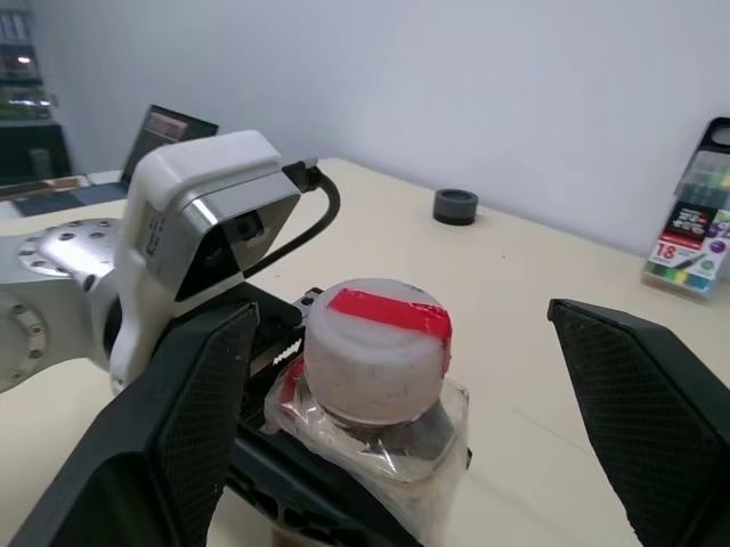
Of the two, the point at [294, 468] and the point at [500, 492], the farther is the point at [500, 492].
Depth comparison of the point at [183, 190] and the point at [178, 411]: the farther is the point at [183, 190].
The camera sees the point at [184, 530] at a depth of 2.5 in.
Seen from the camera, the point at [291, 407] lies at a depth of 5.0 in.
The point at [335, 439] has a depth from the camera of 4.6 in.
